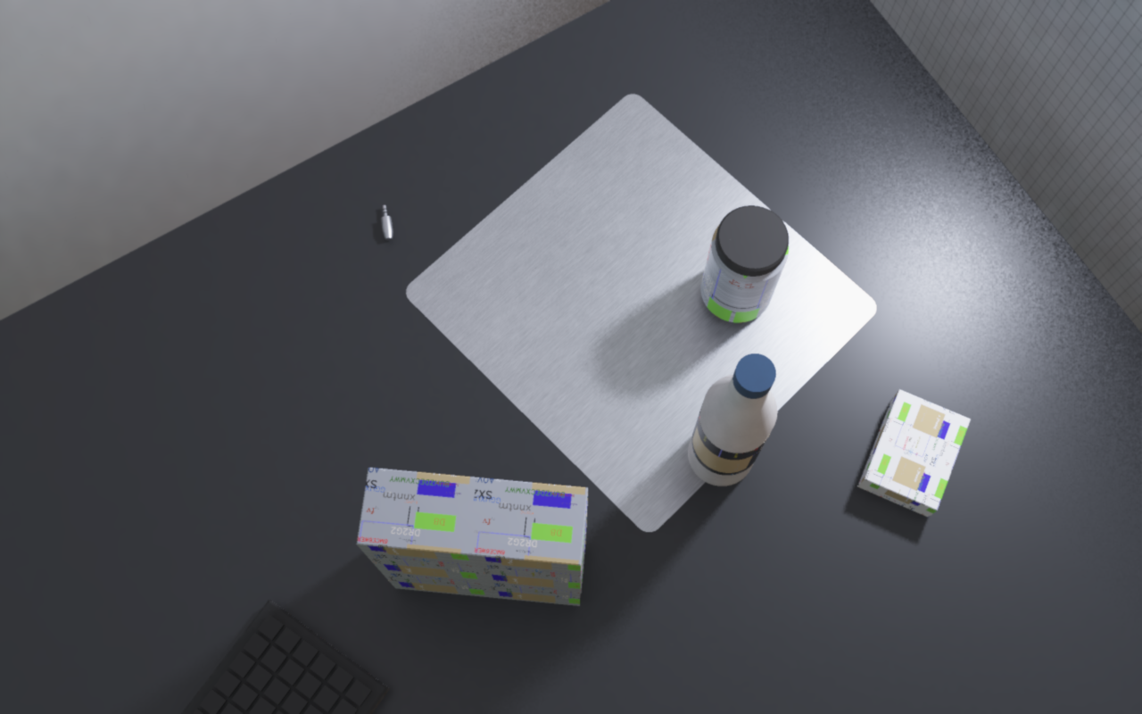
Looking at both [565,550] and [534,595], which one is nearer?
[565,550]

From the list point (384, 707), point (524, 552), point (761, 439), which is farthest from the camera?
point (384, 707)

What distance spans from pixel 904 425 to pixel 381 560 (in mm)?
477

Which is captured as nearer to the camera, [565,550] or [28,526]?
[565,550]

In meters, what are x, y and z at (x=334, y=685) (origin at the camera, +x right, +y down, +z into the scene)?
(-0.199, 0.276, 1.041)

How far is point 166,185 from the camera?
1.56m

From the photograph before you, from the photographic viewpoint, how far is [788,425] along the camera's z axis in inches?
44.58

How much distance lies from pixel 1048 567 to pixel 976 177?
1.258 feet

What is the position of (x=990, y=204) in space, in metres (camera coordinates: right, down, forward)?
(0.409, -0.148, 1.206)

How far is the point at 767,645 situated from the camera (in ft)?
3.50

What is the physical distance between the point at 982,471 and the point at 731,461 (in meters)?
0.25

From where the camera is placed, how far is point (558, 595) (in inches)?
40.66

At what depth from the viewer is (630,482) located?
43.89 inches

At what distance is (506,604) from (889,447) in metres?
0.36

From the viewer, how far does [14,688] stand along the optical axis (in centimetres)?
105.7

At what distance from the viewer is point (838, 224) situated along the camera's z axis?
1199 mm

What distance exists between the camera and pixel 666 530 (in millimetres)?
1101
